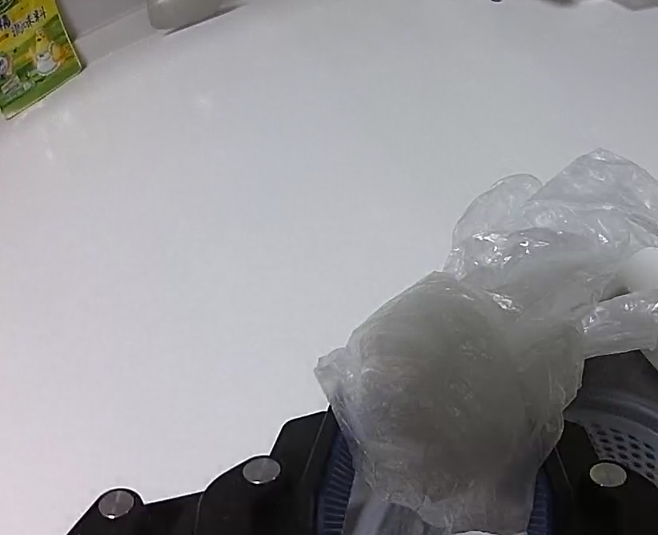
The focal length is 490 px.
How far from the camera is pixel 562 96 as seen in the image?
0.36 metres

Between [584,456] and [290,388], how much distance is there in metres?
0.19

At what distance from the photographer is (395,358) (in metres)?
0.09

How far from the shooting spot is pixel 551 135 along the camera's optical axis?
334mm

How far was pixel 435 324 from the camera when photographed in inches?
3.72

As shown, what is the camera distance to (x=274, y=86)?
42.8 centimetres

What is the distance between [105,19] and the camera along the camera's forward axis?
53.7cm

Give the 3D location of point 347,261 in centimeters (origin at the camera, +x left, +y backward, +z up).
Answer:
(-1.1, -29.5, 0.4)

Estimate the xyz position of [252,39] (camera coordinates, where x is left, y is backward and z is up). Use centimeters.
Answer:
(9.4, -50.1, 24.9)

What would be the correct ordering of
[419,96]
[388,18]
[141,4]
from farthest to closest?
1. [141,4]
2. [388,18]
3. [419,96]

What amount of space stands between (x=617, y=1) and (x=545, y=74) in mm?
246

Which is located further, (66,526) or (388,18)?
(388,18)

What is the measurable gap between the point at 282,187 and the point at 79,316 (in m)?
0.17

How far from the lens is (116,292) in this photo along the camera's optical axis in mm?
313

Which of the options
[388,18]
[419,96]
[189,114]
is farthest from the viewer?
[388,18]

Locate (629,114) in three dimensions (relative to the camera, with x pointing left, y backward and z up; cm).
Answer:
(-24.6, -33.9, 13.1)

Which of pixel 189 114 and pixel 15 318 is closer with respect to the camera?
pixel 15 318

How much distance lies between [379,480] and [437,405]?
2.0cm

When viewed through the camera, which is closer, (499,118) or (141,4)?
(499,118)

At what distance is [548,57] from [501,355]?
16.44 inches

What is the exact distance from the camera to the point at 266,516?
0.07 metres

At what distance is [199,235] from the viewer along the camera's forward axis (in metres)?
0.33
